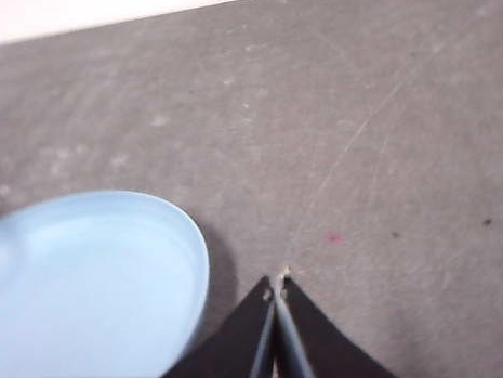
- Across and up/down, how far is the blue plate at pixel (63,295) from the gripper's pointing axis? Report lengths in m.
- 0.131 m left / 0.095 m down
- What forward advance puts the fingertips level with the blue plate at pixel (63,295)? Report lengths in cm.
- 14.5 cm
